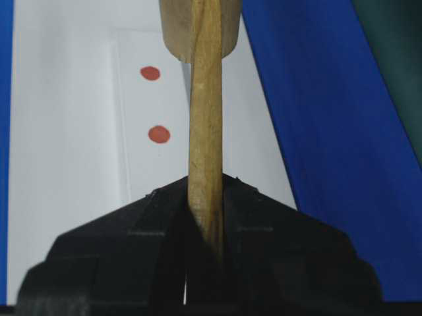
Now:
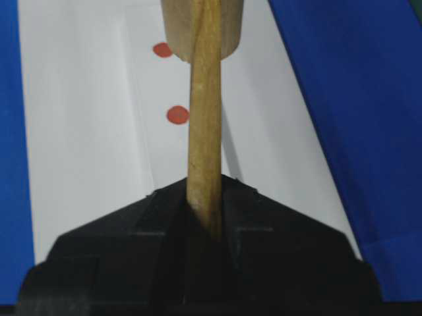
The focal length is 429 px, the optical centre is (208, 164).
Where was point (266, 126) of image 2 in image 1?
[240, 153]
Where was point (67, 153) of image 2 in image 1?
[49, 161]
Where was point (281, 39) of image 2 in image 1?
[259, 76]
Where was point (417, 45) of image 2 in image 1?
[379, 94]
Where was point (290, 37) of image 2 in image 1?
[267, 74]
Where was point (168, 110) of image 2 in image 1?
[150, 130]
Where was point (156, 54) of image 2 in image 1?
[143, 76]
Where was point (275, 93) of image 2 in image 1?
[251, 124]
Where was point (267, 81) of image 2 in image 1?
[243, 113]
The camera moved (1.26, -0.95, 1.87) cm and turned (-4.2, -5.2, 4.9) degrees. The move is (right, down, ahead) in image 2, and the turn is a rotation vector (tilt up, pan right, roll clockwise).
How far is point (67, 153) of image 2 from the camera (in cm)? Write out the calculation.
Same point in image 1: (49, 161)
Lens distortion: small
Without the rotation = (49, 161) rotated by (4.2, 5.2, -4.9) degrees = (91, 142)
Disparity in x = 91 - 67 = 24 px
Pixels from centre = 91 - 208 = -117 px
Depth = (focal length * move right - pixels from centre * move ahead) / disparity = (429 * 1.26 - (-117) * 1.87) / 24 = (540.54 - (-218.79)) / 24 = 759.33 / 24 = 31.6 cm
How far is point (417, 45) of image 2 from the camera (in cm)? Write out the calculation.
Same point in image 1: (379, 94)
Lens distortion: small
Without the rotation = (379, 94) rotated by (4.2, 5.2, -4.9) degrees = (421, 41)
Disparity in x = 421 - 417 = 4 px, too small to triangulate
Estimated depth ~ 41.5 cm
